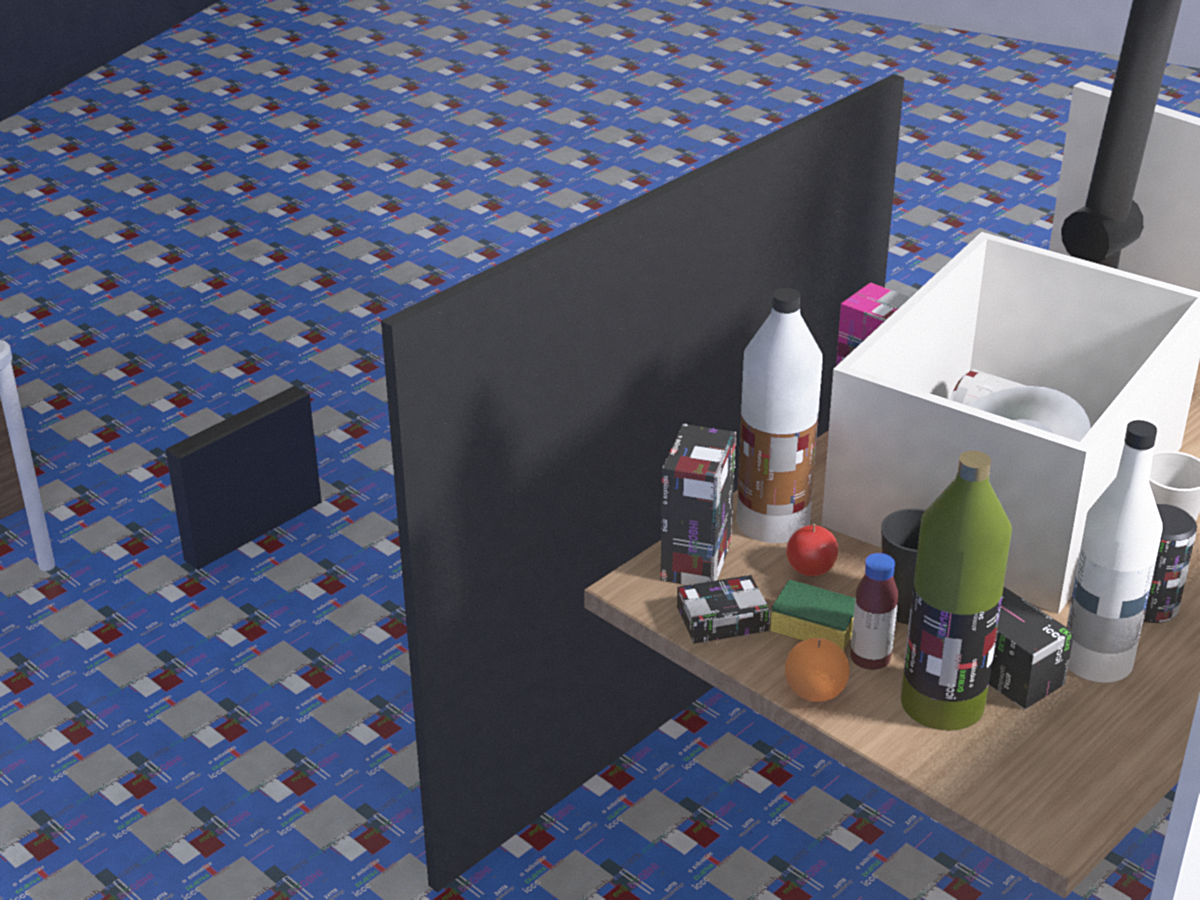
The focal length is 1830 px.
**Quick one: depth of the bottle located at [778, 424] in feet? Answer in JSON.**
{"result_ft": 6.8}

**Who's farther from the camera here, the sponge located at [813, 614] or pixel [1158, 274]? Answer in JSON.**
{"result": "pixel [1158, 274]"}

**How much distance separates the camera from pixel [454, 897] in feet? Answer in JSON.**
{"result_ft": 8.7}

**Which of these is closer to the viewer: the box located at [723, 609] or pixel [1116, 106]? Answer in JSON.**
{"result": "box located at [723, 609]"}

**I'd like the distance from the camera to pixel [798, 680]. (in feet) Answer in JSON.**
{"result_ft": 6.2}

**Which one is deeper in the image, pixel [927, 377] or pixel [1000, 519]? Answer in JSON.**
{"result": "pixel [927, 377]"}

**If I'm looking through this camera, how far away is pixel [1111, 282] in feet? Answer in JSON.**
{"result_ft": 7.4}

